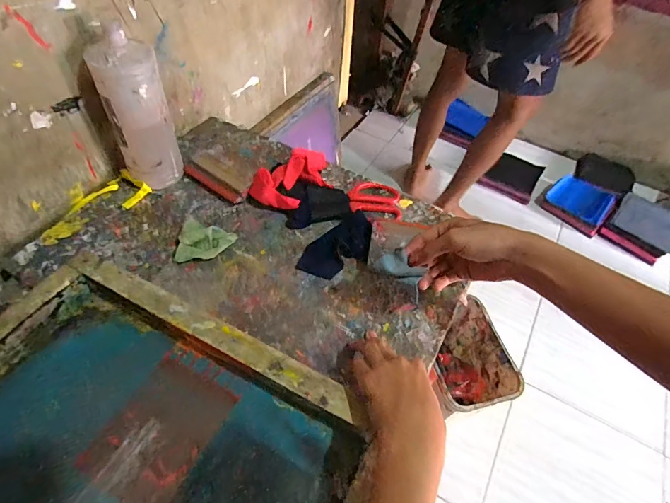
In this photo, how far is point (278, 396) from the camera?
1.479 feet

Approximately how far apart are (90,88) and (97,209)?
0.173 metres

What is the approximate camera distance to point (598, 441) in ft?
3.579

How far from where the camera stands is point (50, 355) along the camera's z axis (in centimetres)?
47.1

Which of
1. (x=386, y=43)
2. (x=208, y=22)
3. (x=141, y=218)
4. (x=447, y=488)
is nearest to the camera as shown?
(x=141, y=218)

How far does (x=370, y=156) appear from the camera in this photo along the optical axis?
6.047ft

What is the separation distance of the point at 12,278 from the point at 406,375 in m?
0.528

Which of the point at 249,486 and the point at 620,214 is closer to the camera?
the point at 249,486

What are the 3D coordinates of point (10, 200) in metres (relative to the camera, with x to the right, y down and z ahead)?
(-0.427, -0.067, 0.529)

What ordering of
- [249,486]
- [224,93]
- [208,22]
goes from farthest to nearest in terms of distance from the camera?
1. [224,93]
2. [208,22]
3. [249,486]

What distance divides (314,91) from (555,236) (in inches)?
45.74

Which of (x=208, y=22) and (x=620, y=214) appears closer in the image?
(x=208, y=22)

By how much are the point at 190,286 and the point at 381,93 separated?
1.714m

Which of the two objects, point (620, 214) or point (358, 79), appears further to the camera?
point (358, 79)

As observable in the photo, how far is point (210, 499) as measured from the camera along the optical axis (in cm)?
39.0

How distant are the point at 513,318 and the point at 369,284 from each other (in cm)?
86.8

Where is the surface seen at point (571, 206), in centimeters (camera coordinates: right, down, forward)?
(94.8, -17.9, 158.9)

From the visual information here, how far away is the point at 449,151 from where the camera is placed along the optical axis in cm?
173.1

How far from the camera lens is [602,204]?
158.0 cm

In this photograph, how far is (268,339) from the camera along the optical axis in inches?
19.68

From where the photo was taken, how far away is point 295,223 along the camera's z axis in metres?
0.623

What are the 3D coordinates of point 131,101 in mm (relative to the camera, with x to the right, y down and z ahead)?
(-270, -198, 529)

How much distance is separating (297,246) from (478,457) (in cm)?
83.7
